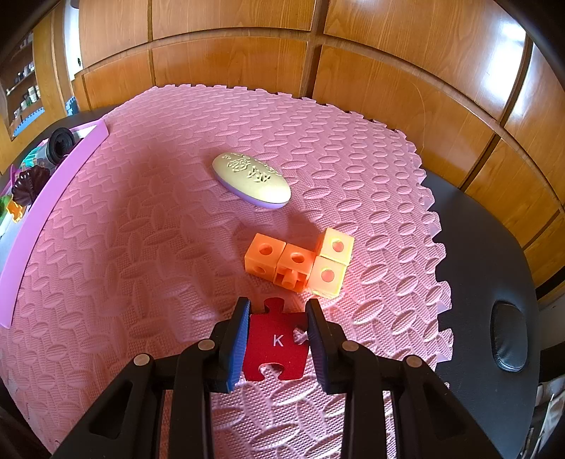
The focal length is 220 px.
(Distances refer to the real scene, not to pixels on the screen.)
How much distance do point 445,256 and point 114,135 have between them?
454 millimetres

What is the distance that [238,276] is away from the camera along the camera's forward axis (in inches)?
5.48

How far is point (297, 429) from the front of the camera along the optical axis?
8.9cm

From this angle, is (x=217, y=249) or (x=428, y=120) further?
(x=428, y=120)

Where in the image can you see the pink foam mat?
[141, 247]

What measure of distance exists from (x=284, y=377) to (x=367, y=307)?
7.3 centimetres

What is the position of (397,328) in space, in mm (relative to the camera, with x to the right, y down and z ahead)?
(84, 58, 129)

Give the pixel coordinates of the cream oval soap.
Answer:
(251, 179)

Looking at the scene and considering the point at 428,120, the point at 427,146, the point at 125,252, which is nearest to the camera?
the point at 125,252

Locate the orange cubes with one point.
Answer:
(300, 263)

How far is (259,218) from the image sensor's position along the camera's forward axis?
0.168 meters

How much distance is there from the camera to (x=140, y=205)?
0.529ft

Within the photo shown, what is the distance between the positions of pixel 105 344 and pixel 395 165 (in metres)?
0.349

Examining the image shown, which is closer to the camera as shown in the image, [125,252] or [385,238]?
[125,252]

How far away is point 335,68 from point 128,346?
451 mm

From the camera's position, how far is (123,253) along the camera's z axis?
0.135m

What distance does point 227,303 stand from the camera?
128 mm

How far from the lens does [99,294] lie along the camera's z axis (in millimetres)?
114

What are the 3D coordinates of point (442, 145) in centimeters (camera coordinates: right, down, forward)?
(32.1, -19.6, 30.0)

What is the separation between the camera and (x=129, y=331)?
10.6cm
